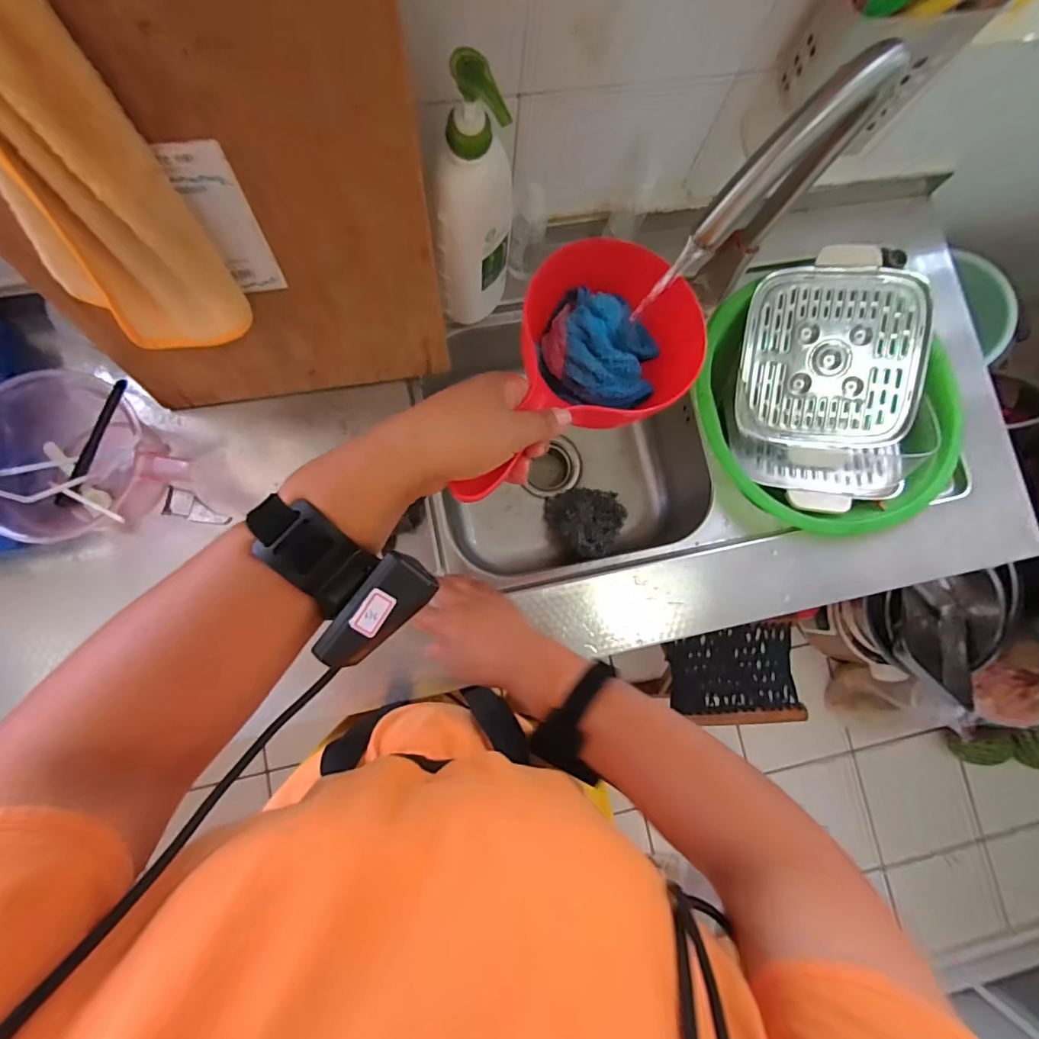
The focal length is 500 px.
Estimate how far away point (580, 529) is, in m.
0.72
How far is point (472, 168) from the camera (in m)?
0.45
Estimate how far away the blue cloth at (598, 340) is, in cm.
42.9
